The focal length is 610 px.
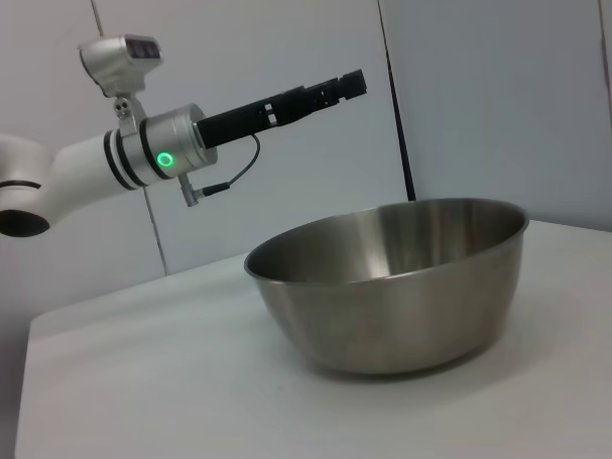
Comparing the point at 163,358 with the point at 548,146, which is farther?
the point at 548,146

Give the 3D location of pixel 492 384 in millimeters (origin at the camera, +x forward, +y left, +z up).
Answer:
(411, -125, -104)

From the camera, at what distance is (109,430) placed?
0.46 meters

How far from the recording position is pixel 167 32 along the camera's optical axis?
83.1 cm

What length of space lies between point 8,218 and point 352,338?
1.133 ft

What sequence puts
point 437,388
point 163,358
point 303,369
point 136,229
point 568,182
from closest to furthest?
point 437,388 < point 303,369 < point 163,358 < point 568,182 < point 136,229

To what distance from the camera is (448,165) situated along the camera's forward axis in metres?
0.91

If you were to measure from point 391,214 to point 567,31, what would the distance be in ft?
0.89

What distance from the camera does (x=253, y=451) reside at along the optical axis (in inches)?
15.35

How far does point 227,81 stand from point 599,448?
691 millimetres

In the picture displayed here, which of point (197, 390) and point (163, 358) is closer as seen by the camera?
point (197, 390)

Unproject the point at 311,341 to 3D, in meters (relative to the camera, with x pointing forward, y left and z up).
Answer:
(0.442, -0.004, -0.081)

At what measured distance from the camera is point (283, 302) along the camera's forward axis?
1.426 feet

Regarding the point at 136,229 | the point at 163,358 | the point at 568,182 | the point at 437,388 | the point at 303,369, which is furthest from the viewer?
the point at 136,229

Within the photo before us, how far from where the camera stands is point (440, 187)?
37.42 inches

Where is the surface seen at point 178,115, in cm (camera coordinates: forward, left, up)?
(55.8, 11.5, 10.4)

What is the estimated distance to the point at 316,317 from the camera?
1.380 ft

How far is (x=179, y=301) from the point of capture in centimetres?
74.6

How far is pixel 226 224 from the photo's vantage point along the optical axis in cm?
90.3

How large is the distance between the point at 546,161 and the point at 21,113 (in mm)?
648

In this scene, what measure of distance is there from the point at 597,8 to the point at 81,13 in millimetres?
605

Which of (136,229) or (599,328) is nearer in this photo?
(599,328)

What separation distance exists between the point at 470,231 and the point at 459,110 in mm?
357
